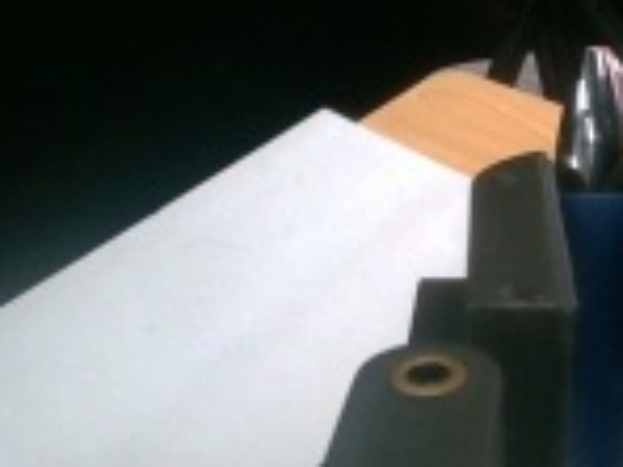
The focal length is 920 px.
estimated 3D distance, the surface at 52,23 to the surface at 427,431 (mm) ... 1164
depth reading for the surface at 183,267 (mm) ... 507
closest between the glossy blue plastic pen at 595,372 and the surface at 157,65 ... glossy blue plastic pen at 595,372
the surface at 427,431 depth from viewpoint (mm) ... 64
the surface at 52,23 depth (from camera) (mm) ... 1157
direct distance the glossy blue plastic pen at 595,372–the surface at 157,65 (mm) ... 1191
measured depth of the surface at 162,305 (mm) ... 487
